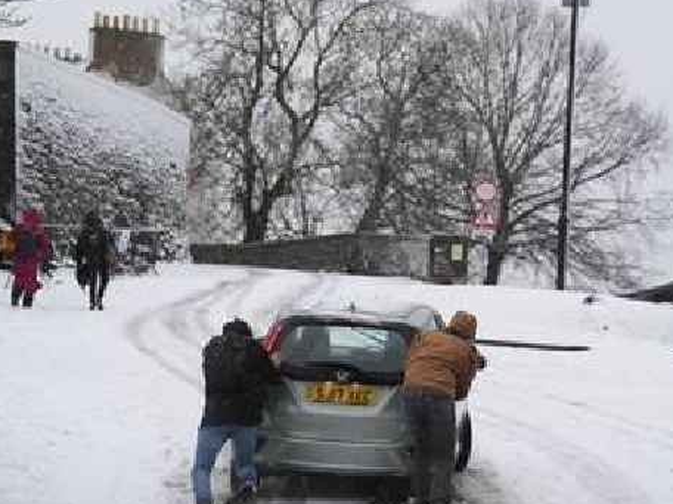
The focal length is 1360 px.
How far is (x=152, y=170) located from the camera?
39694 millimetres

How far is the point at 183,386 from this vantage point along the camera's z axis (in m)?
15.8

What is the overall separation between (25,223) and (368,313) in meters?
12.5

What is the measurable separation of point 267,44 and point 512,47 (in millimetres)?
10008

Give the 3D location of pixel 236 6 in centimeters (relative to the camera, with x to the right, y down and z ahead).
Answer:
(-379, -934, 5189)

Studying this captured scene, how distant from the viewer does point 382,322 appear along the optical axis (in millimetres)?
10862

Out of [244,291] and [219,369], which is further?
[244,291]

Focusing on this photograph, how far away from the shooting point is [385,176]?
5170cm

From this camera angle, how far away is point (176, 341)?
2007cm

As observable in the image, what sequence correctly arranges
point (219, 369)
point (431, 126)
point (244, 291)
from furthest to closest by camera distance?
point (431, 126), point (244, 291), point (219, 369)

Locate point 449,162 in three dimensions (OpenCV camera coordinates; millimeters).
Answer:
(4281, -3385, 51592)

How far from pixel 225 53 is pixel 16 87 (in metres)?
21.0

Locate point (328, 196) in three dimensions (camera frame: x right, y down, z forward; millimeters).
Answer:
(-326, -2230, 54921)

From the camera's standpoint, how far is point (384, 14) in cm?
5301

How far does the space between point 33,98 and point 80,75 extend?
2.74m

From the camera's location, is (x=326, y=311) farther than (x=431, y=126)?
No

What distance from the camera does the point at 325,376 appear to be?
1039 cm

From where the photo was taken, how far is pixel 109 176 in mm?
36455

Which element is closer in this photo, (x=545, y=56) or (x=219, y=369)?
(x=219, y=369)

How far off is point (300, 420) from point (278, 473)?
0.50 meters

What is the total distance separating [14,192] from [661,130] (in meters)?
31.8

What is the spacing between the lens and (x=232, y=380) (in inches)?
391

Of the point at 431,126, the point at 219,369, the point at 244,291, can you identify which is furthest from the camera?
the point at 431,126
